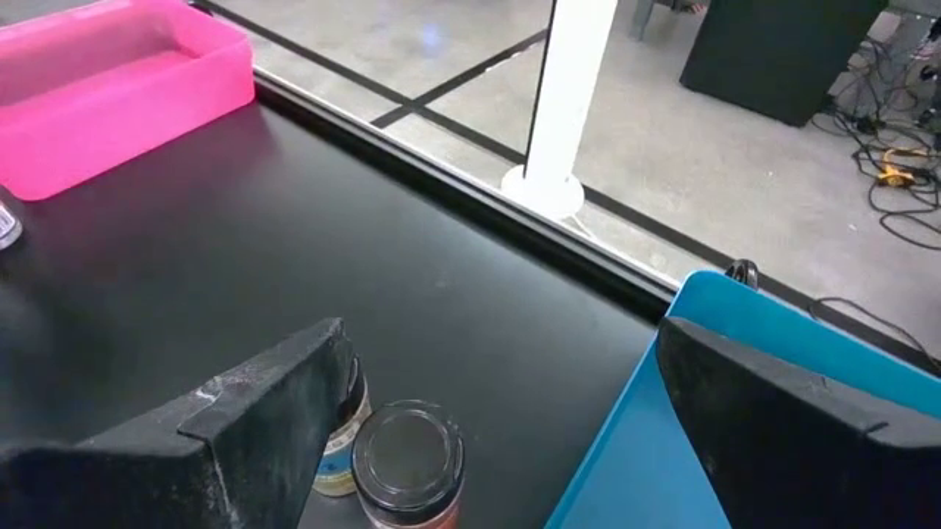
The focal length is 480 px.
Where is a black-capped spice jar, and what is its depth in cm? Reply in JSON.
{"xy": [409, 443], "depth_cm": 18.6}
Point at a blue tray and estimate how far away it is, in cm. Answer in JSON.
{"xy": [638, 487], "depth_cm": 27.7}
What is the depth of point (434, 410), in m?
0.20
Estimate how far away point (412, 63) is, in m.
2.35
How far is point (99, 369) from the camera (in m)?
0.31
